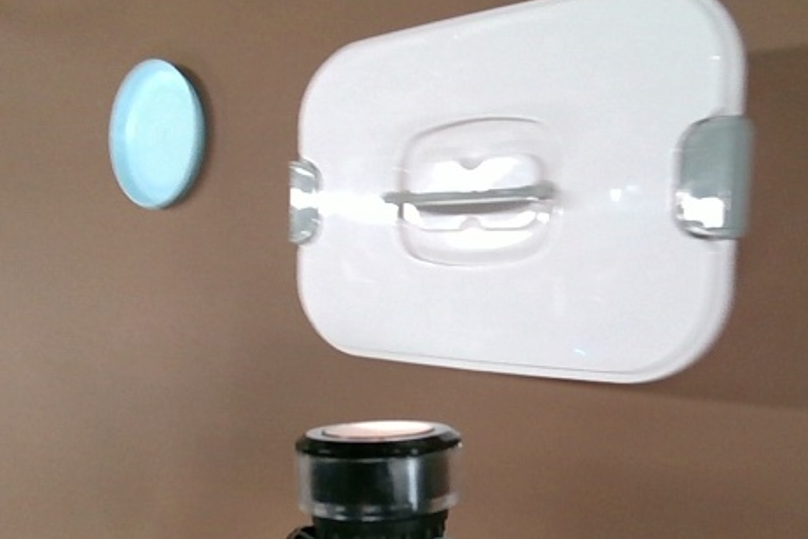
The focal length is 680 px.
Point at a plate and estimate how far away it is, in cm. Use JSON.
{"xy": [156, 128], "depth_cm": 86.4}
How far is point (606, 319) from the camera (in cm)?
41.0
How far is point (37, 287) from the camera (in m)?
1.095
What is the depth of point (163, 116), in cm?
85.4
